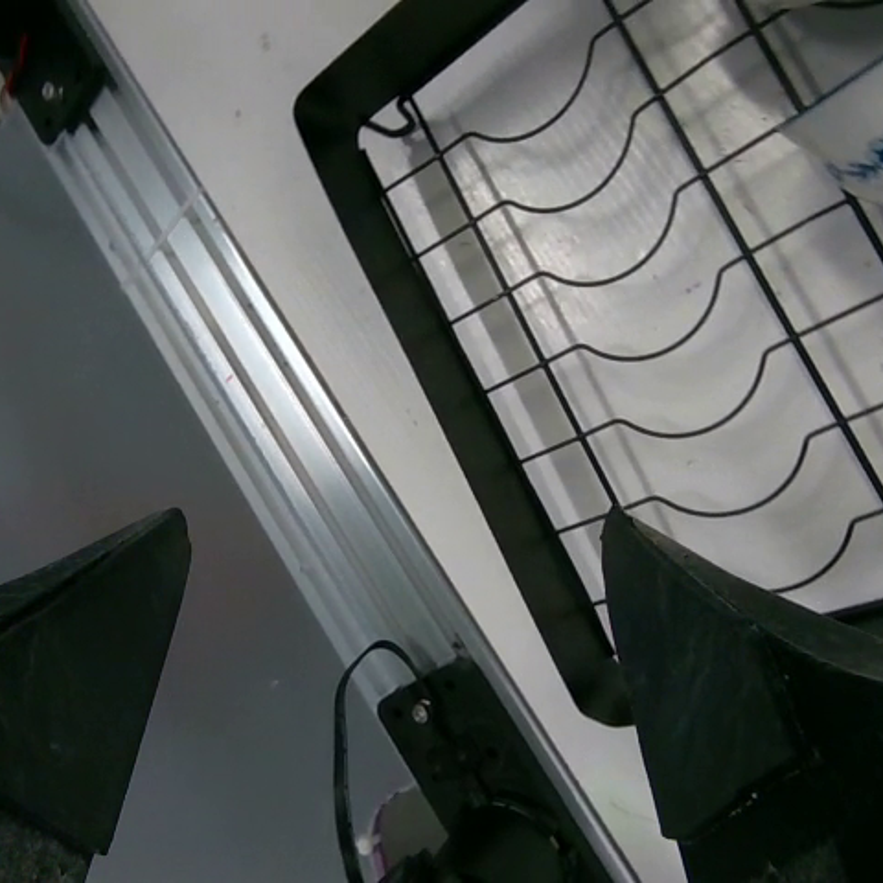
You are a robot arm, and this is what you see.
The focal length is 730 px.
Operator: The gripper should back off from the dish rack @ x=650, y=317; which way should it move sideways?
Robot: Left.
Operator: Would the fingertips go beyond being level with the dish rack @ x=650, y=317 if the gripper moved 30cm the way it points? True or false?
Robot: True.
